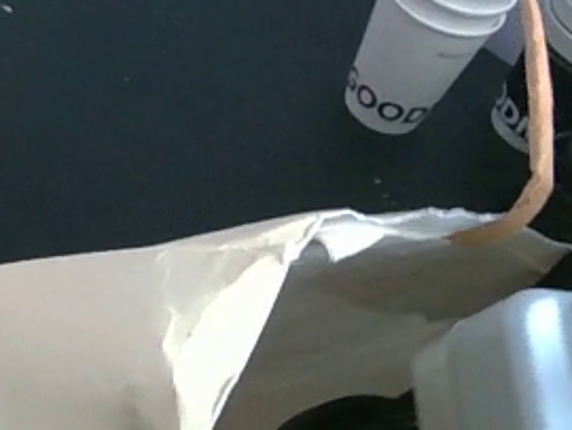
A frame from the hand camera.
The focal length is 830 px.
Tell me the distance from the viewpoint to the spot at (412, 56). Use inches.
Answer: approx. 23 in
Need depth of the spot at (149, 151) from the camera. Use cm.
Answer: approx. 56 cm
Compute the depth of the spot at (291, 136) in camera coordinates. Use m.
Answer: approx. 0.62 m
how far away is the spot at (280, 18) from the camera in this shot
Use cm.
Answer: approx. 70 cm
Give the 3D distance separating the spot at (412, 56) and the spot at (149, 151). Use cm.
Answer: approx. 19 cm
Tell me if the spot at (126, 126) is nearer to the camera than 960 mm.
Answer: yes
